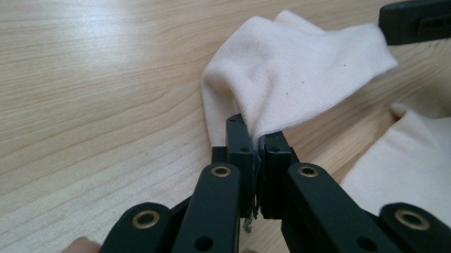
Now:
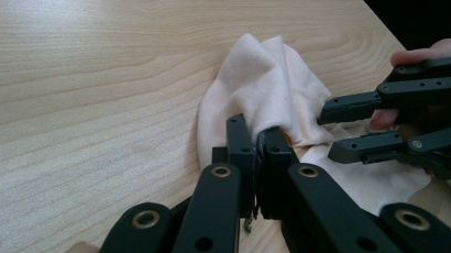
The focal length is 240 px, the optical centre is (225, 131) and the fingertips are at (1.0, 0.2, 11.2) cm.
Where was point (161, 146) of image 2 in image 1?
[179, 186]
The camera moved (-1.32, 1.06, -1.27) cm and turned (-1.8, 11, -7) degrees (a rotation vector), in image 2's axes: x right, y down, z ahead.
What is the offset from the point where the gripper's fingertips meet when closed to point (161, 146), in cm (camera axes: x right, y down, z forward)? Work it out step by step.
Same point in image 1: (179, 186)
Lens distortion: small
With the camera's turn undone = (179, 186) rotated by (1.8, -11, 7) degrees = (123, 172)
Disparity in x = 123 - 161 = -38 px
Pixels from centre = 123 - 225 = -102 px
Depth = (focal length * move right - pixels from centre * move ahead) / disparity = (240 * (-1.32) - (-102) * (-1.27)) / (-38) = (-316.8 - 129.54) / (-38) = -446.34 / (-38) = 11.7 cm
Right of the camera = (x - centre x) * depth / focal length = (161 - 225) * 11.7 / 240 = -3.1 cm
Down from the camera = (y - centre y) * depth / focal length = (146 - 131) * 11.7 / 240 = 0.7 cm
From the fingertips = (right, down, depth) - fingertips = (-3.1, 0.7, 11.7) - (1.0, 0.2, 11.2) = (-4.1, 0.5, 0.5) cm
Would the fingertips close on that exact spot? maybe
